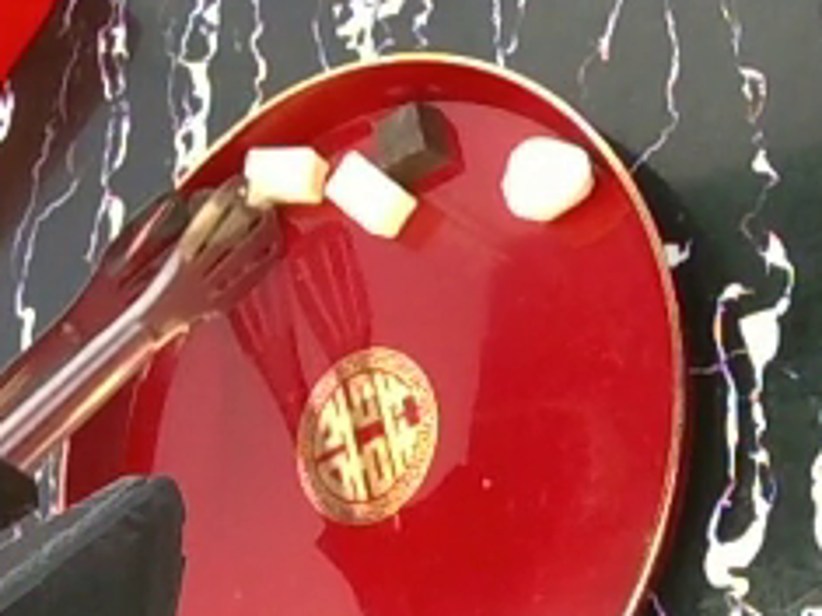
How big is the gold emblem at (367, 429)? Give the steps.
Physical size ≈ 6.9 cm
Opposite edges: (367, 351), (367, 523)
Size in the image = 523 − 351 = 172 px
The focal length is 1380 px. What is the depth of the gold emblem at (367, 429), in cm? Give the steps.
Distance = focal length × physical size / size in the image = 1380 × 6.9 / 172 = 55.4 cm
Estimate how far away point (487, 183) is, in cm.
53.8
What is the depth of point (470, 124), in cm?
55.0
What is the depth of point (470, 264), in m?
0.533
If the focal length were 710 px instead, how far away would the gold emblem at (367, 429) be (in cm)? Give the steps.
Distance = focal length × physical size / size in the image = 710 × 6.9 / 172 = 28.5 cm
